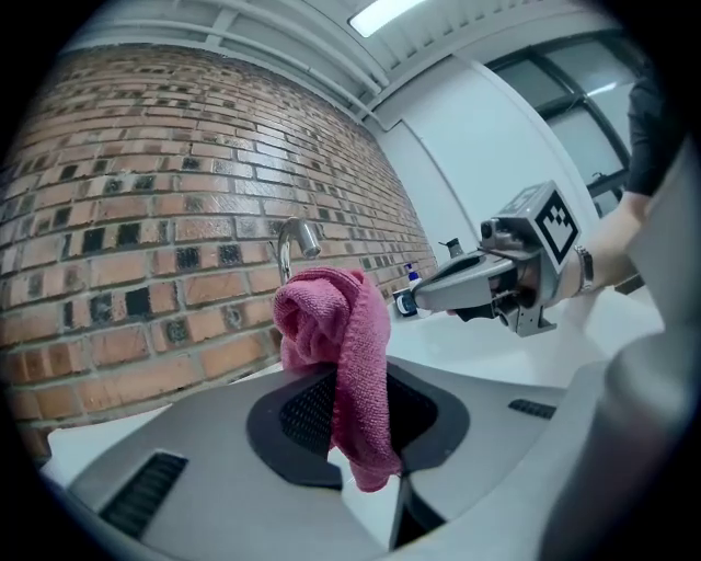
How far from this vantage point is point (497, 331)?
313 millimetres

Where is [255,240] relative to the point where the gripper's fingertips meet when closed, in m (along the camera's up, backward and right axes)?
(0.137, -0.219, -0.224)

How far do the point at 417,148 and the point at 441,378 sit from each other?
6.009ft

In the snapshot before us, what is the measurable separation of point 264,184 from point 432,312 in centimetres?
61.1

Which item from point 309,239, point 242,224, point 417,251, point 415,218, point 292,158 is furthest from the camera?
point 415,218

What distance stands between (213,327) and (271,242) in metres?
0.217

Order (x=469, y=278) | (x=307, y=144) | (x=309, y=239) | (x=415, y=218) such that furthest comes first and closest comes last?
(x=415, y=218), (x=307, y=144), (x=309, y=239), (x=469, y=278)

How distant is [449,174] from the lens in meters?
1.137

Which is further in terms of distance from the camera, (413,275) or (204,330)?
(413,275)

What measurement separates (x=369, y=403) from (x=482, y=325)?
41.4 cm

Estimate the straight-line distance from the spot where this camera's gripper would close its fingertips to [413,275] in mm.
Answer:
428

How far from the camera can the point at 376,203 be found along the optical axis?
0.836 meters

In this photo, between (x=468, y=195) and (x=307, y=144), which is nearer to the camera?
(x=307, y=144)

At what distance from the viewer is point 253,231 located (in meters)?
0.331

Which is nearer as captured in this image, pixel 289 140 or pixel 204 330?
pixel 204 330

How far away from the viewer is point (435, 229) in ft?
4.280

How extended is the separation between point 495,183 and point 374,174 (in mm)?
958

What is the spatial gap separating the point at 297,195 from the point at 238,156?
0.682ft

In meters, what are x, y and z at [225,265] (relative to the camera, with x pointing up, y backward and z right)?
(0.024, -0.270, -0.247)

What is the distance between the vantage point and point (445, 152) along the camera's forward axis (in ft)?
3.647

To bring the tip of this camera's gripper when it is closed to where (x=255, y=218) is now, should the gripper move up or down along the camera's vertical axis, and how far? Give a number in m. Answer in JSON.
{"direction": "up", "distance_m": 0.193}

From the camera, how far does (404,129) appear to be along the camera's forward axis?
1290 millimetres

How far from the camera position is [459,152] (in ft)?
3.405

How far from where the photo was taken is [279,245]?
0.257m

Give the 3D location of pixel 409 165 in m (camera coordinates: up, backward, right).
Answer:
(1.067, -1.347, 0.530)

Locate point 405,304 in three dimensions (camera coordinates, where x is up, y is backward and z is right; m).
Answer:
(-0.087, -0.528, 0.174)

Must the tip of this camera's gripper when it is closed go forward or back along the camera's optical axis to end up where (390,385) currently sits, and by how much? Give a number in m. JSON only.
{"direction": "back", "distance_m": 0.039}
